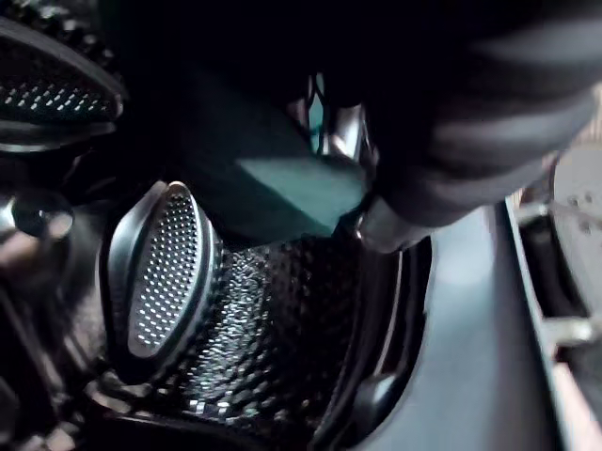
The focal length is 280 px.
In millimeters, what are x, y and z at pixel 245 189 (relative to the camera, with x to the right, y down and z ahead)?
(-17, -12, 76)

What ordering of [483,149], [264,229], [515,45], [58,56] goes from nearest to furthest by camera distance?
[515,45] < [483,149] < [264,229] < [58,56]

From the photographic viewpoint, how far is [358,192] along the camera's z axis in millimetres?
73

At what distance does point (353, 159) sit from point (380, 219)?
0.059 feet

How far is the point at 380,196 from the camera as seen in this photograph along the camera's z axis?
0.232 ft

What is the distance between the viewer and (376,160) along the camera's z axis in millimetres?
73

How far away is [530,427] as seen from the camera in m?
0.106

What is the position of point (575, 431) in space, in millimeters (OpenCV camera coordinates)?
(122, 91, 126)

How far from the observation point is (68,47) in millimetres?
119

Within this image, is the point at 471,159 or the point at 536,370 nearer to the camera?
the point at 471,159

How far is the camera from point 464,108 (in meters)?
0.060

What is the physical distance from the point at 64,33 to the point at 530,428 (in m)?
0.245

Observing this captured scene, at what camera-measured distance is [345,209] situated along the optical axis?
0.242 ft

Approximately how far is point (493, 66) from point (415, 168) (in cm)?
2.1

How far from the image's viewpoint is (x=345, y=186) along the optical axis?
0.239ft

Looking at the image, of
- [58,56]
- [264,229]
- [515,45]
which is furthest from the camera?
[58,56]

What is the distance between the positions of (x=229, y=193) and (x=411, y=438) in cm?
16.2

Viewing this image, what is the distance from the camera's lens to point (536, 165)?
0.065 m

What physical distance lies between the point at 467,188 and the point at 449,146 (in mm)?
12

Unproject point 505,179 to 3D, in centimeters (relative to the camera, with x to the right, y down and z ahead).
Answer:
(4.6, -1.2, 6.7)

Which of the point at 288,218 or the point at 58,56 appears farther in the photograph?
the point at 58,56

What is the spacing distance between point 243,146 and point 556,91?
66 millimetres

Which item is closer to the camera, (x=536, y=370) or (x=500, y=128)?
(x=500, y=128)
